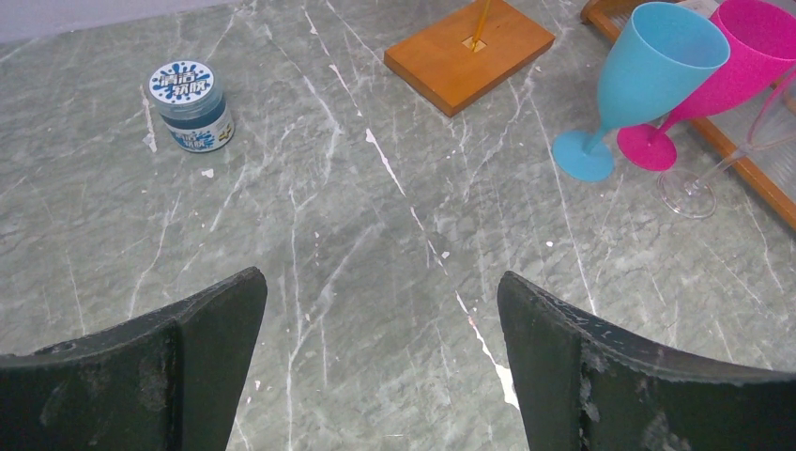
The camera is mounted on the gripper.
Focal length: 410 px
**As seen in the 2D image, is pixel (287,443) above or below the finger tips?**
In the 2D image, pixel (287,443) is below the finger tips.

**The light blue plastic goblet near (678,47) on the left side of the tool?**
No.

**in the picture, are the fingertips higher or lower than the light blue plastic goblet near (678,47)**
The fingertips are lower in the picture.

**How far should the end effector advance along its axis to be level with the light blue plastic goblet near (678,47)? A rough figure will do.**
Around 29 cm forward.

